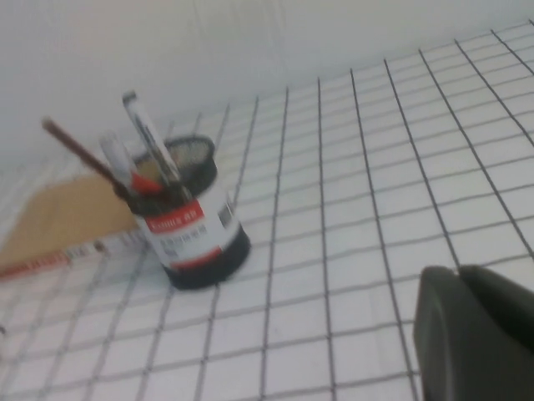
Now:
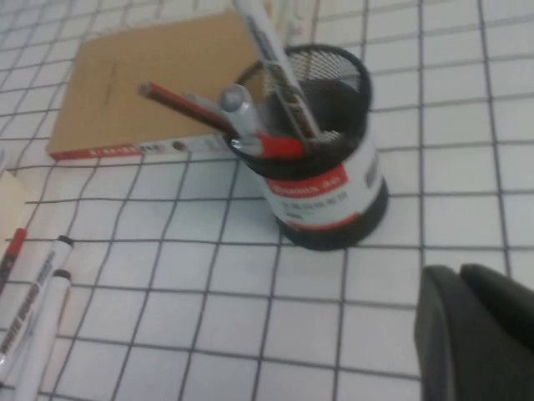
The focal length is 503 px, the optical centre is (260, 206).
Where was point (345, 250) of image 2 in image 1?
[216, 285]
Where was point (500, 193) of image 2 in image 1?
[323, 231]
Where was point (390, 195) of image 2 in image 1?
[251, 246]
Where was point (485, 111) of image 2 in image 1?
[318, 189]
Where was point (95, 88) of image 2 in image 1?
[39, 222]
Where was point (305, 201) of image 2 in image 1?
[175, 236]
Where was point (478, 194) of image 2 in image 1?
[310, 234]
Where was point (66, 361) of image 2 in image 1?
out of view
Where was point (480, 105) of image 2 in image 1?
[315, 187]
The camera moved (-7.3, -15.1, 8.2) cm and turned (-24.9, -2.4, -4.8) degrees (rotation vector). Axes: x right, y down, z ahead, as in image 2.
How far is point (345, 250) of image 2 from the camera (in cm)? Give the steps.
In image 1: (216, 285)
Lens distortion: small
With the camera's turn undone = (216, 285) rotated by (24.9, 2.4, 4.8) degrees = (239, 59)
Shift in y = 59 - 250 = -191 px
Pixels from centre = 59 - 206 = -147 px
Depth = (focal length · move down - pixels from centre · move ahead) / shift = (503 · (-15.1) - (-147) · 8.2) / (-191) = (-7595.3 - (-1205.4)) / (-191) = -6389.9 / (-191) = 33.5 cm
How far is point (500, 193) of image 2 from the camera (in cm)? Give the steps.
In image 1: (323, 231)
Lens distortion: small
With the camera's turn undone = (323, 231) rotated by (24.9, 2.4, 4.8) degrees = (358, 9)
Shift in y = 9 - 193 = -184 px
Pixels from centre = 9 - 206 = -197 px
Depth = (focal length · move down - pixels from centre · move ahead) / shift = (503 · (-15.1) - (-197) · 8.2) / (-184) = (-7595.3 - (-1615.4)) / (-184) = -5979.9 / (-184) = 32.5 cm
